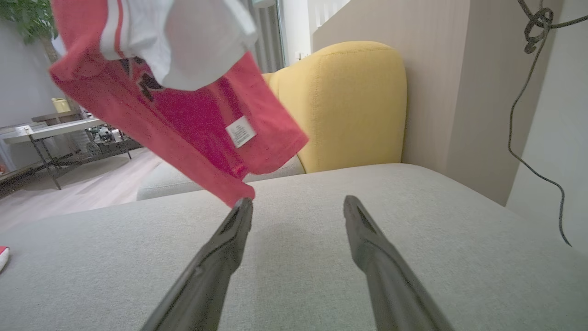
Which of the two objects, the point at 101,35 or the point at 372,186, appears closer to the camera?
the point at 101,35

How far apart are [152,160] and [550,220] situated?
2.503m

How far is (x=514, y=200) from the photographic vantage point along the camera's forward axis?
0.565 metres

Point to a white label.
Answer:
(241, 131)

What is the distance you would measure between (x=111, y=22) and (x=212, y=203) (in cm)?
34.9

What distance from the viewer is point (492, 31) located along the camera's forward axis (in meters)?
0.438

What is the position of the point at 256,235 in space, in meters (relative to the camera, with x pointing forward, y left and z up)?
(0.346, 0.058, -0.106)

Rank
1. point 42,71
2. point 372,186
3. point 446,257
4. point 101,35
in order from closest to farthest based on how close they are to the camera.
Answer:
point 101,35 < point 446,257 < point 372,186 < point 42,71

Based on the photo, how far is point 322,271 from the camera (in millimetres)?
279

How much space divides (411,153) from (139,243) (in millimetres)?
675

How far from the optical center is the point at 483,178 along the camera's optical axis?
1.819 feet

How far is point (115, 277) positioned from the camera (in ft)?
0.971

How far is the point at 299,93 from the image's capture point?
71.9 centimetres

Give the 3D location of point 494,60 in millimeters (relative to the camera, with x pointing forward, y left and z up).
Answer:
(458, -414, 218)

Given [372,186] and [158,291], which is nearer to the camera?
[158,291]

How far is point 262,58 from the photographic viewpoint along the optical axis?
331.1 centimetres

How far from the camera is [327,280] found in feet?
0.873

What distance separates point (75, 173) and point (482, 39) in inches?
114.26
